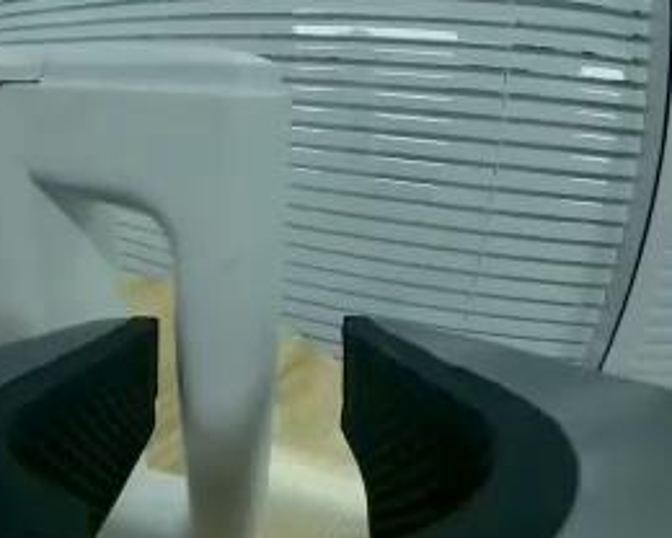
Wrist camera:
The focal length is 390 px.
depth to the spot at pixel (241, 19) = 36.2 cm.
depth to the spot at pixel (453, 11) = 33.2 cm.
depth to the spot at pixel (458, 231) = 42.9 cm.
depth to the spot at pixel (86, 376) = 6.8 cm.
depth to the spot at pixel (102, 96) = 5.9 cm.
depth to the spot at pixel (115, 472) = 8.6 cm.
